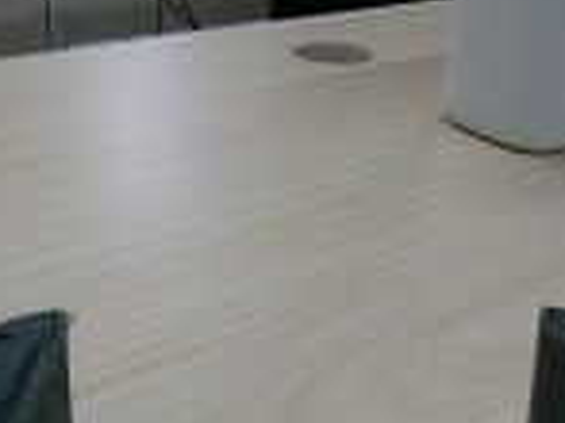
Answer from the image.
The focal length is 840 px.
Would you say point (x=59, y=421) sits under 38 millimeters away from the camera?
no
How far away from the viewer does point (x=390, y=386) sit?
Roughly 219 millimeters from the viewpoint.
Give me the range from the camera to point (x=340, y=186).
It's roughly 335 millimeters from the lens.
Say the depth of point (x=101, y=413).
Around 200 millimeters.
